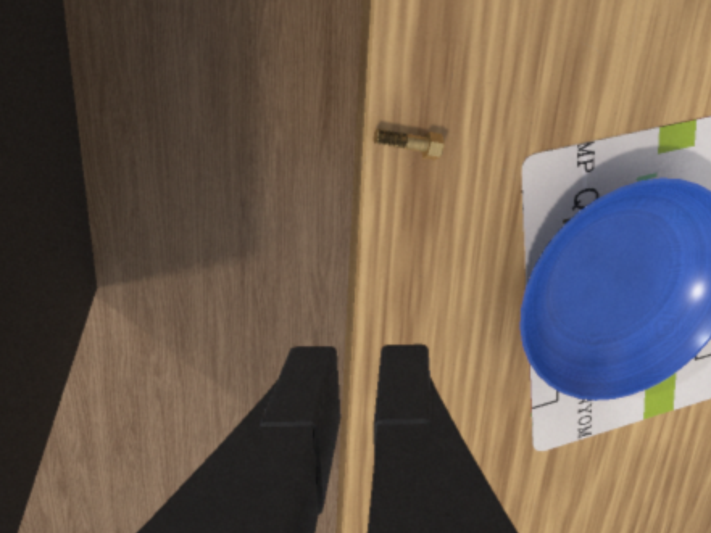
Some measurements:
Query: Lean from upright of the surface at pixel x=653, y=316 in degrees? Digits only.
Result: 65
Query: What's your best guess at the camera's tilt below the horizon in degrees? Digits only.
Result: 61
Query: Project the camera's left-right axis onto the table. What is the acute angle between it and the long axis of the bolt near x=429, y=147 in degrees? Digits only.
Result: 12
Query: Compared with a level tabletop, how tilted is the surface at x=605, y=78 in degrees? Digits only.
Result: 0
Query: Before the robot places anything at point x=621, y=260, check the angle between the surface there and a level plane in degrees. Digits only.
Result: 0
